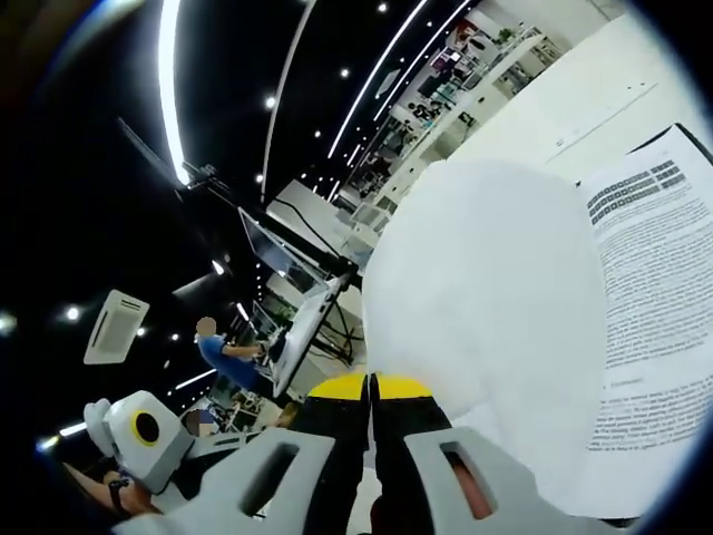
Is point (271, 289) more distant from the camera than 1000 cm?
no
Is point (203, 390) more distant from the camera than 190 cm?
yes
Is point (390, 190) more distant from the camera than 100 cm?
yes
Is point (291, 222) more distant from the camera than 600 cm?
no
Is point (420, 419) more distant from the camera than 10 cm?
no
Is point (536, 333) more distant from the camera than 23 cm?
no
